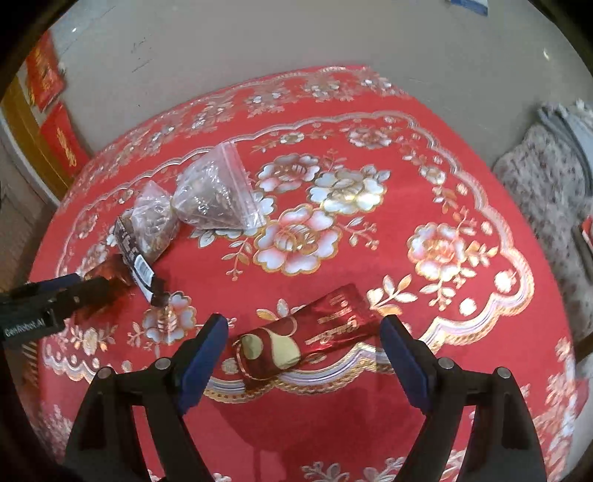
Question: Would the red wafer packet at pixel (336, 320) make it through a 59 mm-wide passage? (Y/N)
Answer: Y.

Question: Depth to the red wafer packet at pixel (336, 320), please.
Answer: 122 mm.

